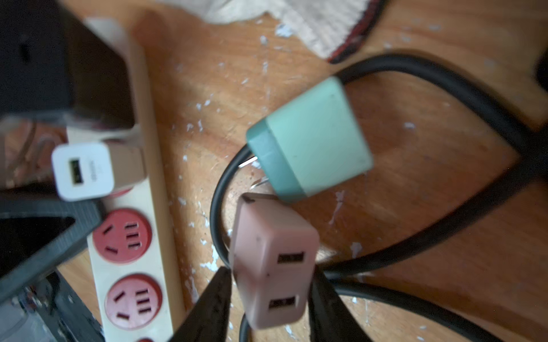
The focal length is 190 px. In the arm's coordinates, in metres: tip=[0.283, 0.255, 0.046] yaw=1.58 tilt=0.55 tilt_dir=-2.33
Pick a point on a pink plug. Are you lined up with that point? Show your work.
Pink plug: pixel (273, 252)
Spot straight below the gripper: (269, 276)
Offset right in the picture ≈ 0.009 m
Offset up in the picture ≈ 0.021 m
Picture right, in the arm's axes = (cos(yaw), sin(yaw)) = (cos(1.58), sin(1.58)) = (-0.009, 1.000)
Picture up, in the arm's axes = (-sin(yaw), cos(yaw)) = (-1.000, -0.009)
Move = offset right × picture right + offset up × picture up = 0.009 × (-0.009, 1.000) + 0.021 × (-1.000, -0.009) = (-0.021, 0.009) m
New position = tip + move = (0.283, 0.255) + (-0.021, 0.009) = (0.262, 0.264) m
Distance to move = √((-0.021)² + 0.009²) = 0.023 m
Lined up (within 0.02 m)? 0.023 ≥ 0.02, so no
